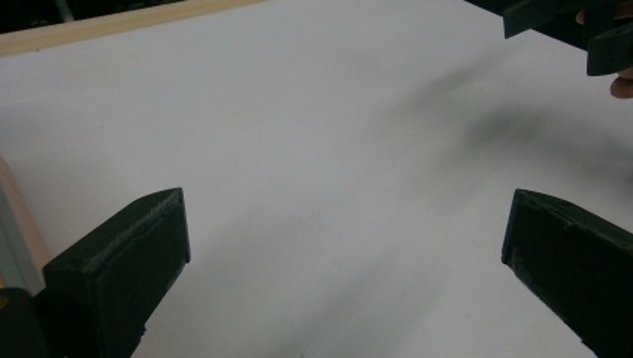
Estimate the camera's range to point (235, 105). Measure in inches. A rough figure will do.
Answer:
12 inches.
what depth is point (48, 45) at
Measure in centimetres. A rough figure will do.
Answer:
36 centimetres.
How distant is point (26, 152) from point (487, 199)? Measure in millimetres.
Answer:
355 millimetres.
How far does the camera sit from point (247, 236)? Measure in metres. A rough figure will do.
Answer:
0.21 metres.
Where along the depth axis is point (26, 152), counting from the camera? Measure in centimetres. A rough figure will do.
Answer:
24 centimetres.
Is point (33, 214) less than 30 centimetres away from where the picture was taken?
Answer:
Yes.
